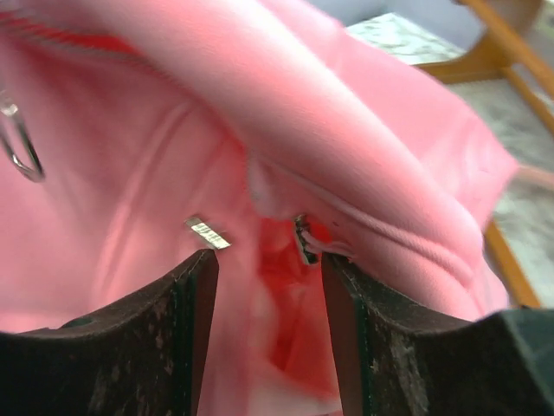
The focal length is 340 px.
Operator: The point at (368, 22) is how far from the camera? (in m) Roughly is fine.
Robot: It's about 0.73 m away.
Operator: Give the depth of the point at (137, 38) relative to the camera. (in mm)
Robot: About 89 mm from the camera.
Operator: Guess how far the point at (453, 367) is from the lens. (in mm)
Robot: The camera is 41 mm from the point at (453, 367).
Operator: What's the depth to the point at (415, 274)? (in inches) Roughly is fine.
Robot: Maybe 4 in.
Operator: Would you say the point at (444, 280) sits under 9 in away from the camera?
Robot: yes
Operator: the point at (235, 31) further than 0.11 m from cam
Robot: no
